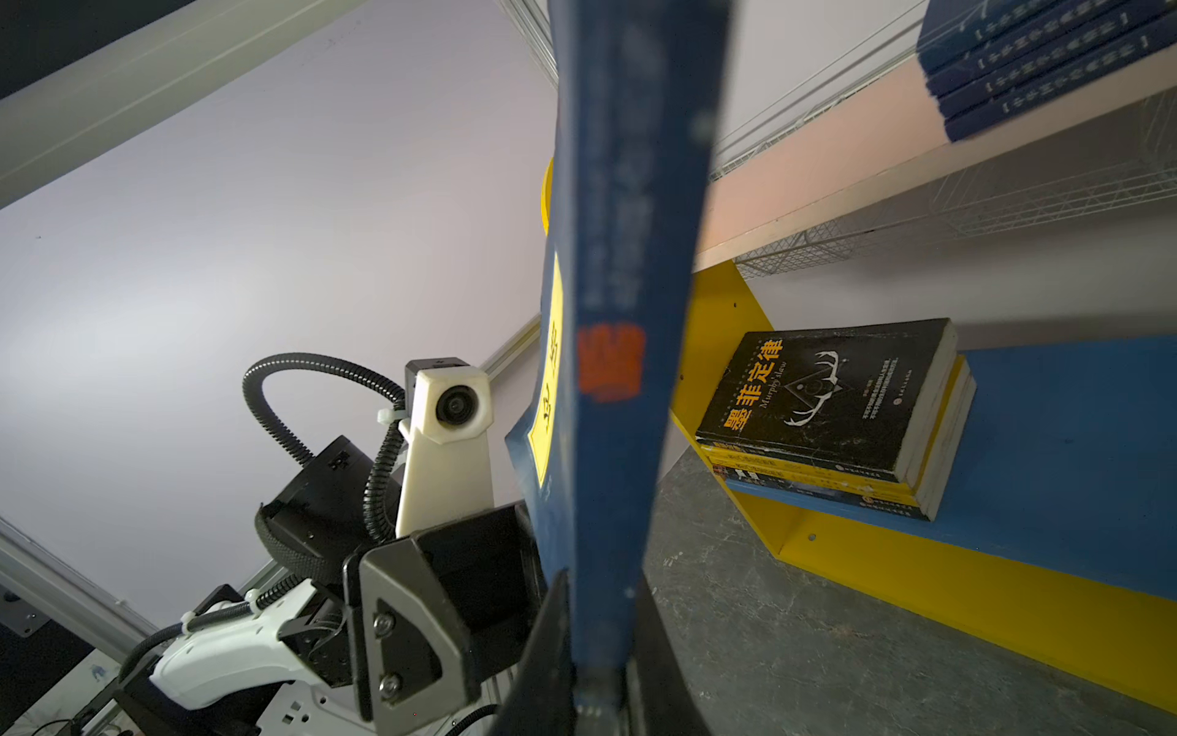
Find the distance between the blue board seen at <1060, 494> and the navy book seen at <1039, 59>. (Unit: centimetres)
approx 28.9 centimetres

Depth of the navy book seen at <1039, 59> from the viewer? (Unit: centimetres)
13.3 centimetres from the camera.

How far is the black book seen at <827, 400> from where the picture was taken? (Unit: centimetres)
It's about 38.0 centimetres away.

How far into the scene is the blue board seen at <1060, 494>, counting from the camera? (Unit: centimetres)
Estimated at 28.0 centimetres.

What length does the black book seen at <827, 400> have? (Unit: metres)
Probably 0.210 metres.

